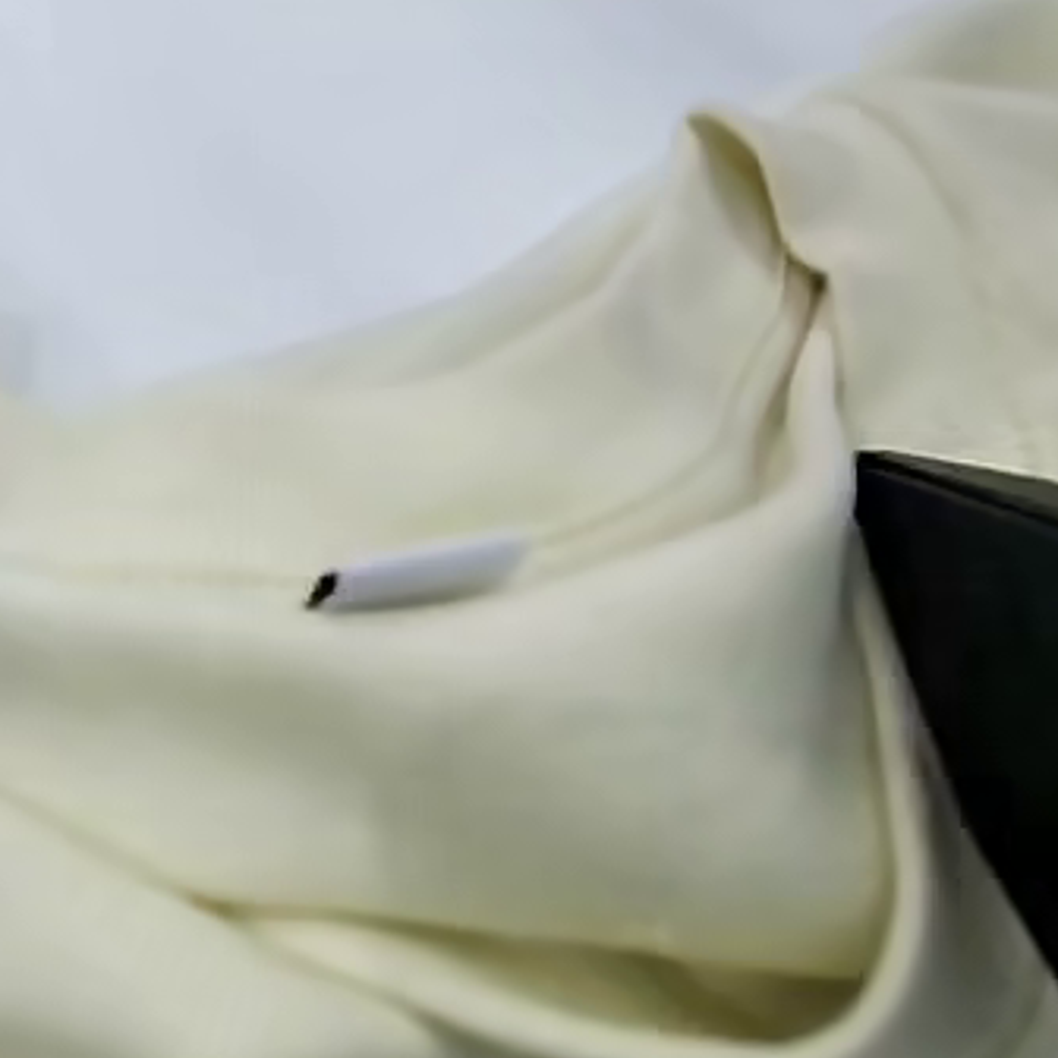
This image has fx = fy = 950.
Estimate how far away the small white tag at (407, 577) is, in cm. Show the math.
Actual span ~ 1.9 cm
Edges: (311, 593), (525, 558)
Span in pixels = sqrt((525 - 311)**2 + (593 - 558)**2) = 217 px
Distance = focal length * actual span / span in pixels = 950 * 1.9 / 217 = 8.3 cm
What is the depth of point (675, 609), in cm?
7.6
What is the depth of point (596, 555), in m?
0.087
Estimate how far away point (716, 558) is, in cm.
8.1
